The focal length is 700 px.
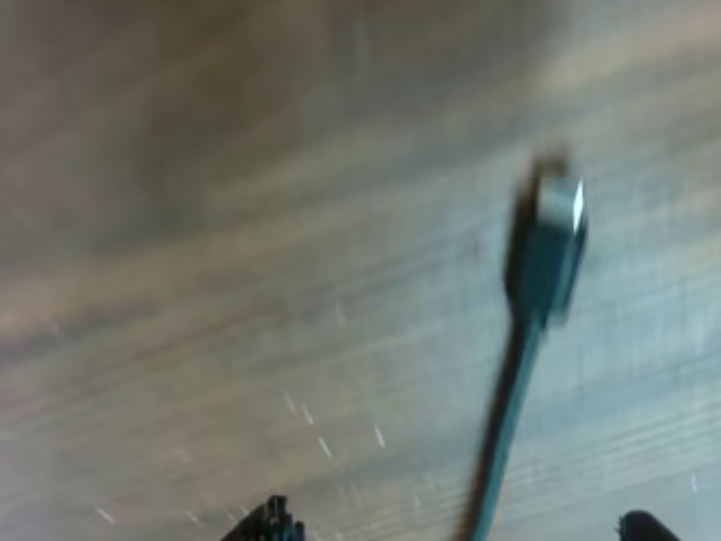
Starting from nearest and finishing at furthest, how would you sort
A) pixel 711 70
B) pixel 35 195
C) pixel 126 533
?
pixel 711 70, pixel 35 195, pixel 126 533

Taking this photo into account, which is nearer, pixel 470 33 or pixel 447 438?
pixel 470 33

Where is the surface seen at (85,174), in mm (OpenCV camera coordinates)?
(-46, -16, 129)

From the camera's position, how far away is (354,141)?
12.2 cm

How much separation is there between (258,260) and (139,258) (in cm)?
2.2

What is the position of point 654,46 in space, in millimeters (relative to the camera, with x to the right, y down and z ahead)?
(48, -36, 109)

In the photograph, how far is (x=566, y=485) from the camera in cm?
16.8

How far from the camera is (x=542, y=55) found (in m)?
0.111

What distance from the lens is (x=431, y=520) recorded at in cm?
17.7

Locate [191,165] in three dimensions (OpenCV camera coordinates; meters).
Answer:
(-0.028, -0.018, 0.127)

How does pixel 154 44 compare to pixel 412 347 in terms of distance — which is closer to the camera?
pixel 154 44

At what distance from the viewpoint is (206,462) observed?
16.9 centimetres

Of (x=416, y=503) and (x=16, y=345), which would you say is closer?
(x=16, y=345)

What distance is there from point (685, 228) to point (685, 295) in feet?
0.053

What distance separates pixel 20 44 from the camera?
0.117 metres

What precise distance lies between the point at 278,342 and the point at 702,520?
121mm

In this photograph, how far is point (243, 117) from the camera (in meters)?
0.121

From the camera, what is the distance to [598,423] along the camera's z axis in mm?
155

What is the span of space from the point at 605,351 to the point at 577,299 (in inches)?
0.62

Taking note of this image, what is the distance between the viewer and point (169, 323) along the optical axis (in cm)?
14.6

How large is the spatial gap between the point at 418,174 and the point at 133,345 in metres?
0.069

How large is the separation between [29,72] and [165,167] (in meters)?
0.024

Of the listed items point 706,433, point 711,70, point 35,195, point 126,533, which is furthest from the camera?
point 126,533
